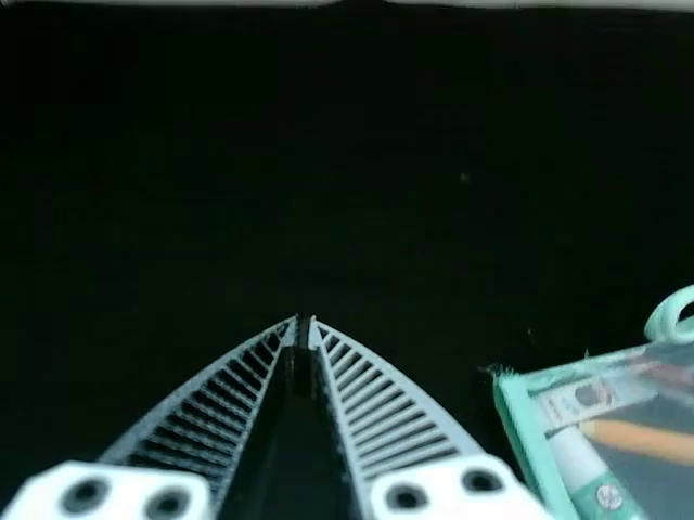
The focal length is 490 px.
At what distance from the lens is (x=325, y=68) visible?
1.366ft

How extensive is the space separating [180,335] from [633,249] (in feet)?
0.865

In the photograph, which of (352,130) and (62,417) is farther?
(352,130)

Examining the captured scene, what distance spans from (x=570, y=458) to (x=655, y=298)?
0.336 feet

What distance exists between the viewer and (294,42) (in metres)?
0.433

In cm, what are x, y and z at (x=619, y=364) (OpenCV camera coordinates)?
(13.5, 4.8, 24.0)

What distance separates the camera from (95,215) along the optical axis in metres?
0.351

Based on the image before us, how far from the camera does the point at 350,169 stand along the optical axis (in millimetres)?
345

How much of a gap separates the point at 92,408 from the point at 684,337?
305 mm

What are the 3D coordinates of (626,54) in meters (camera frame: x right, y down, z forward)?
(0.216, -0.162, 0.376)

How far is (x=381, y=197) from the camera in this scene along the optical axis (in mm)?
325

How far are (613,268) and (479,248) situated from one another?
72 mm

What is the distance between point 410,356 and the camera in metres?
0.259

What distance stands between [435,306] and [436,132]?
0.145 m

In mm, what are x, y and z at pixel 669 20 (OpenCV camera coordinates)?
(259, -196, 387)

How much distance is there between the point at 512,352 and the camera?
0.253 metres

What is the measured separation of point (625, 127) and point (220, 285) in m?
0.288

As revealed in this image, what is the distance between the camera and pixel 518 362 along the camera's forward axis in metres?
0.249

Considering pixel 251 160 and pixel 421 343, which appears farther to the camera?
pixel 251 160

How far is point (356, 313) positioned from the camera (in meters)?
0.278
